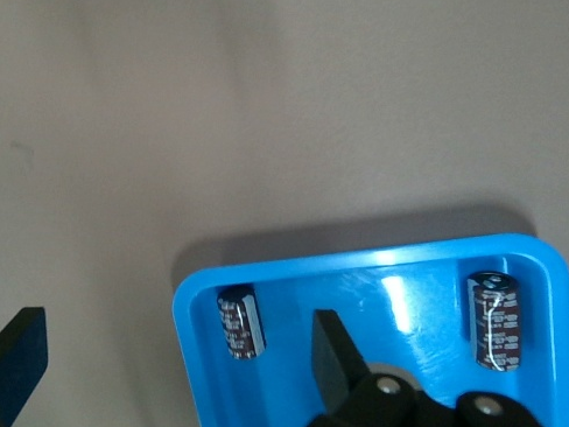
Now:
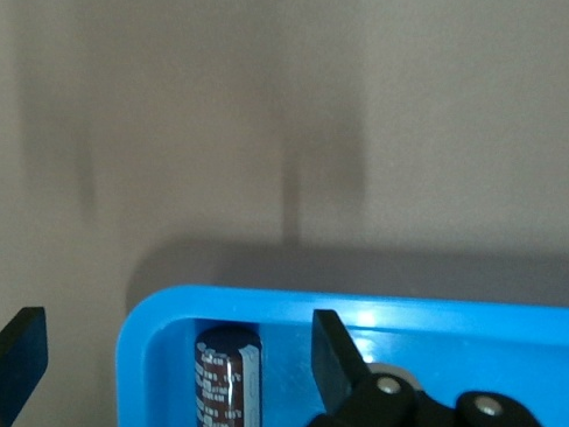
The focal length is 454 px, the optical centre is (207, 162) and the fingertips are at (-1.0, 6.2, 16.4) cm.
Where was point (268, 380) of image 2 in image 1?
[263, 312]
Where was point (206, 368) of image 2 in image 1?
[225, 312]
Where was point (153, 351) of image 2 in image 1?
[194, 308]
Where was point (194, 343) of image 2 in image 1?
[216, 300]
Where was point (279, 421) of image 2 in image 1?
[276, 335]
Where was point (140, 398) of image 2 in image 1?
[191, 336]
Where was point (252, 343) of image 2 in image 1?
[249, 293]
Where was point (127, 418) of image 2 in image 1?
[186, 349]
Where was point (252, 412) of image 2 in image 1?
[256, 331]
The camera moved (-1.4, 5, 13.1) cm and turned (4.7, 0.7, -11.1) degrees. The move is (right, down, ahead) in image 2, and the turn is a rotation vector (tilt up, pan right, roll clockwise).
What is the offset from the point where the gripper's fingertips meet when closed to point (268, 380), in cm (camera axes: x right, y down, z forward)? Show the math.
In image 1: (263, 312)
Lens distortion: small
With the camera's turn undone = (263, 312) rotated by (-4.7, -0.7, 11.1) degrees = (225, 362)
Parallax in x = 225 - 268 = -43 px
Pixels from centre = 225 - 207 = 18 px
Depth = (focal length × move right - pixels from centre × move ahead) / parallax = (454 × (-1.4) - 18 × 13.1) / (-43) = (-635.6 - 235.8) / (-43) = -871.4 / (-43) = 20.3 cm
Right of the camera ≈ 2.7 cm
Down from the camera ≈ 9.9 cm
From the fingertips = (right, down, depth) - fingertips = (2.7, 9.9, 20.3) - (-1.0, 6.2, 16.4) = (3.7, 3.7, 3.9) cm
Would closing now pinch that exact spot? no
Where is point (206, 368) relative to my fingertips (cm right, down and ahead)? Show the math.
In image 1: (225, 312)
Lens distortion: small
With the camera's turn undone = (225, 312) rotated by (-4.7, -0.7, 11.1) degrees = (186, 354)
Parallax in x = 186 - 206 = -20 px
Pixels from centre = 186 - 207 = -21 px
Depth = (focal length × move right - pixels from centre × move ahead) / parallax = (454 × (-1.4) - (-21) × 13.1) / (-20) = (-635.6 - (-275.1)) / (-20) = -360.5 / (-20) = 18.0 cm
Right of the camera = (x - centre x) × depth / focal length = (206 - 207) × 18.0 / 454 = 0.0 cm
Down from the camera = (y - centre y) × depth / focal length = (368 - 162) × 18.0 / 454 = 8.2 cm
From the fingertips = (right, down, depth) - fingertips = (0.0, 8.2, 18.0) - (-1.0, 6.2, 16.4) = (1.0, 2.0, 1.6) cm
Would closing now pinch that exact spot? no
